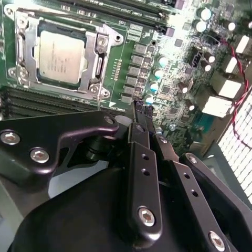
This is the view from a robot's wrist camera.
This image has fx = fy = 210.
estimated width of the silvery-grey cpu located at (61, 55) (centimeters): 4.1
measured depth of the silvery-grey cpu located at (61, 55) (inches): 7.4
